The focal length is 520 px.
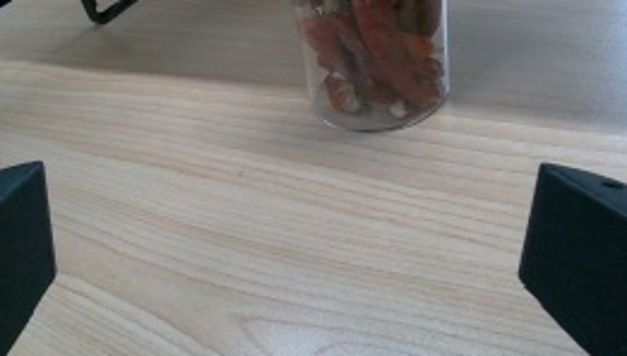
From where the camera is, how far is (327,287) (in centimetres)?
14.8

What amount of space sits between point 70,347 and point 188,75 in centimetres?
15.4

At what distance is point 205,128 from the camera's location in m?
0.221

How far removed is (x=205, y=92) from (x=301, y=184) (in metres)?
0.088

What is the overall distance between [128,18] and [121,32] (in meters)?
0.023

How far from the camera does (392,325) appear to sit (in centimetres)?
13.6

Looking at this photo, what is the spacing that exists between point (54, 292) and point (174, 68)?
145mm

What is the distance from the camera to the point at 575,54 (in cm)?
21.0

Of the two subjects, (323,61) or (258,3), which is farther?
(258,3)

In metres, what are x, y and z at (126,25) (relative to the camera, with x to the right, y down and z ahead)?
(-0.124, -0.102, 0.331)

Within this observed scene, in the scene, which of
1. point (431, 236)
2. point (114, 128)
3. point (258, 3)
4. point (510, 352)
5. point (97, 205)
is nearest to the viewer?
point (510, 352)

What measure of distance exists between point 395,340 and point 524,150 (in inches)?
3.11

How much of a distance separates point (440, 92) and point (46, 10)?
343 mm

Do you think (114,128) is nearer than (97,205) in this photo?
No

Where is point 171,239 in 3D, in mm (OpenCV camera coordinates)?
(-48, 21, 173)

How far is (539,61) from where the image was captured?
0.211 metres

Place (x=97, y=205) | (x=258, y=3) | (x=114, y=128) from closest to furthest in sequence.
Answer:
(x=97, y=205) → (x=114, y=128) → (x=258, y=3)

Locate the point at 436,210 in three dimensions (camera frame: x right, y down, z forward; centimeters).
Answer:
(3.5, 0.9, 16.3)

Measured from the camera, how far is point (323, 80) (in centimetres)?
18.4

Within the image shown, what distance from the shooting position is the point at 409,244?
155 mm

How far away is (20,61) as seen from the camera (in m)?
0.325

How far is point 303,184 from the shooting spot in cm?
18.2
